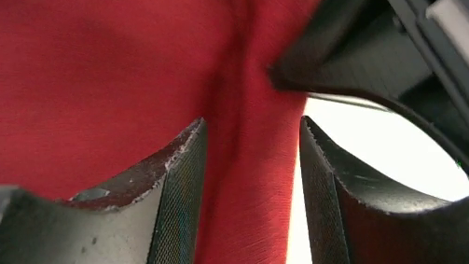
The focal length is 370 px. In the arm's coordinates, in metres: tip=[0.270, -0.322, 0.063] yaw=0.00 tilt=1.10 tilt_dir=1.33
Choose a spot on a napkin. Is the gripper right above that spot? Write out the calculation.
Napkin: at (91, 60)
Where the gripper would land: (210, 129)
Error right in the picture ≈ -0.061 m
Error up in the picture ≈ 0.032 m
Picture right, in the arm's axes = (cos(yaw), sin(yaw)) = (cos(0.00), sin(0.00)) = (1.000, 0.000)
Picture up, in the arm's axes = (-sin(yaw), cos(yaw)) = (0.000, 1.000)
Move = error right · picture right + error up · picture up = -0.061 · (1.000, 0.000) + 0.032 · (0.000, 1.000) = (-0.061, 0.032) m
New position = tip + move = (0.270, -0.322) + (-0.061, 0.032) = (0.209, -0.290) m
Length of the move = √((-0.061)² + 0.032²) = 0.069 m
Lined up (within 0.02 m)? 0.069 ≥ 0.02, so no
